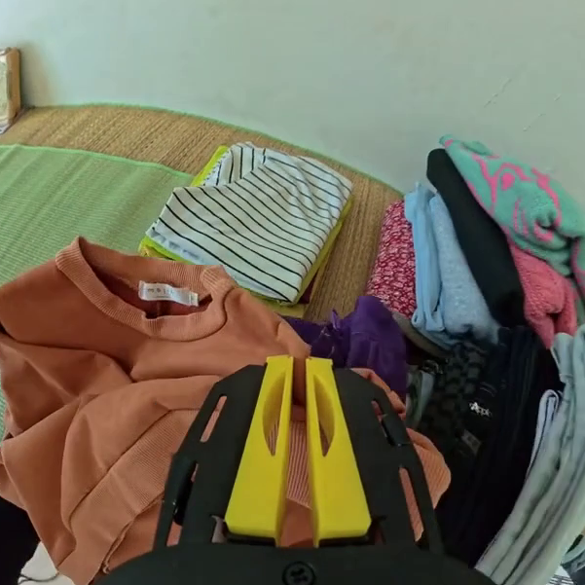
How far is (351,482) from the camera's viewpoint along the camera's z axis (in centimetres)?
5.8

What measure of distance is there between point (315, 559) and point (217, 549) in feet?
0.067

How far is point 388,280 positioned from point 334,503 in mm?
498

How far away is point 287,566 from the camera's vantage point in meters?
0.034

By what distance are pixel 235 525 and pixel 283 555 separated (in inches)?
0.65

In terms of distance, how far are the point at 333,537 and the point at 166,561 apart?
3.9cm

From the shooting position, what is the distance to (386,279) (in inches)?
20.37

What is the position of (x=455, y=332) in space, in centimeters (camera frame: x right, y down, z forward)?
(27.2, 5.4, 40.6)

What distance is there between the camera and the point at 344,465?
0.063 meters

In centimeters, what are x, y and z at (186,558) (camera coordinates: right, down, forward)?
(-2.3, 5.1, 3.4)

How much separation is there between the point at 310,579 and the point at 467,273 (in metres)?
0.503

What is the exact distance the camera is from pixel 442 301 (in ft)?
1.449

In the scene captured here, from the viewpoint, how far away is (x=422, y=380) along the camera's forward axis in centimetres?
40.0

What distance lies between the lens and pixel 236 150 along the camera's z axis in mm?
614

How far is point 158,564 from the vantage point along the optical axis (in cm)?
3.2

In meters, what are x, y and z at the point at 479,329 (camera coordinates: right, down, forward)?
(0.303, 0.044, 0.380)

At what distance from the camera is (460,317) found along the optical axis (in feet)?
1.306
